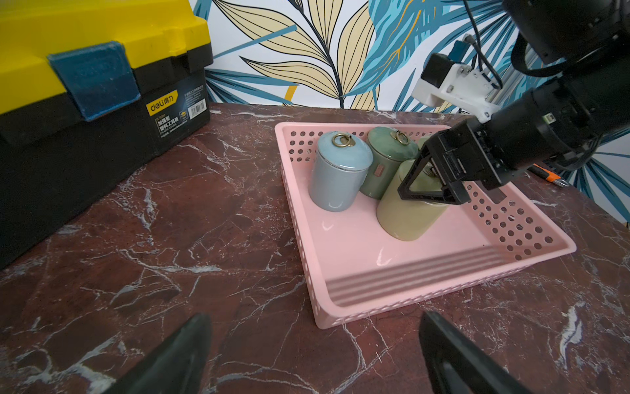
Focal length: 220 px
[INFO] fingers to the blue canister at (337, 178) forward along the approach axis: 8.2in.
[INFO] the olive canister at (405, 214) left/right from fingers: Right: 4.9in.
[INFO] fingertip distance (the green canister at (385, 161)): 10.6in.
[INFO] the blue canister at (337, 178) left/right from fingers: Right: 1.2in.
[INFO] the olive canister at (405, 214) distance to camera: 11.9in.
